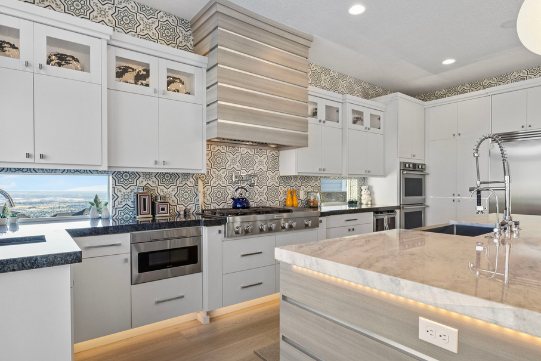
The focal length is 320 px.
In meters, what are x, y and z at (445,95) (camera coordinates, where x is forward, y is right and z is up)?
(5.22, 2.83, 1.38)

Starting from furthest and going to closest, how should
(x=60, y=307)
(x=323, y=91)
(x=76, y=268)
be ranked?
(x=323, y=91)
(x=76, y=268)
(x=60, y=307)

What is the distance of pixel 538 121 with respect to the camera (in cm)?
400

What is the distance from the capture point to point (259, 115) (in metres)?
3.22

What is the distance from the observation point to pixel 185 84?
119 inches

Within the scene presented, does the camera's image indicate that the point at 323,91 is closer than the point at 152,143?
No

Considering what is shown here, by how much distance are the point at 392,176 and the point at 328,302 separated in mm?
3789

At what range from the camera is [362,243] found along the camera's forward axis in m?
1.49

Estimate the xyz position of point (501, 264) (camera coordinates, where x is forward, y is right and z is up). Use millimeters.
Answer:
(1122, 815, -295)

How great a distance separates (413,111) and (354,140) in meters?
1.25

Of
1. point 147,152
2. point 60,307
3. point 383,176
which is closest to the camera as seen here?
point 60,307

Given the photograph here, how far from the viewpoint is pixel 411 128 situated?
15.8ft

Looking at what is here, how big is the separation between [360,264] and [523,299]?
0.46m

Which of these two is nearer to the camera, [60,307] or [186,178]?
[60,307]

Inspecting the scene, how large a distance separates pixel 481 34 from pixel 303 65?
6.29ft

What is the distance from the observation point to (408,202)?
4.67 m

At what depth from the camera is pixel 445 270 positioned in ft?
3.43

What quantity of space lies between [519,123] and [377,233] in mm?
3637

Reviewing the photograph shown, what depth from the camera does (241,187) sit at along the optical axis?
3649mm

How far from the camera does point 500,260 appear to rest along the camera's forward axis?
3.87ft

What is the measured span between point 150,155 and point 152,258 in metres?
0.87

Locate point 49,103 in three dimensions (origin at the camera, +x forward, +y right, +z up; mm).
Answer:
(2292, -1554, 540)

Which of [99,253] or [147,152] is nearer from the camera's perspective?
[99,253]
